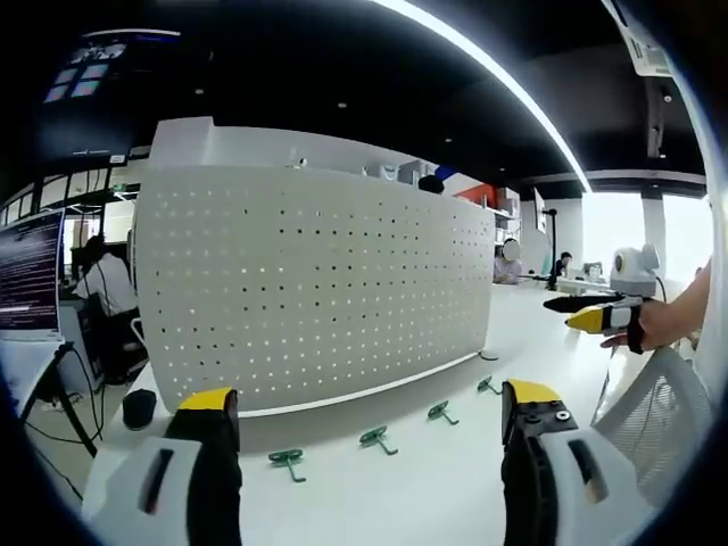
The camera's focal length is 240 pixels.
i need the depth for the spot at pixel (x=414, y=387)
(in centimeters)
about 43.0 centimeters
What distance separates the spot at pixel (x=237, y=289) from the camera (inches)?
about 11.3 inches
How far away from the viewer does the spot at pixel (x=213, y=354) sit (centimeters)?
about 27.5 centimeters
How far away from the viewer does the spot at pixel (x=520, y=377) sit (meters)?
about 0.424 meters
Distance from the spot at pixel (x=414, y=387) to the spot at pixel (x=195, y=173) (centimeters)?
about 51.2 centimeters
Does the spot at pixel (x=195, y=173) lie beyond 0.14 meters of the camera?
yes
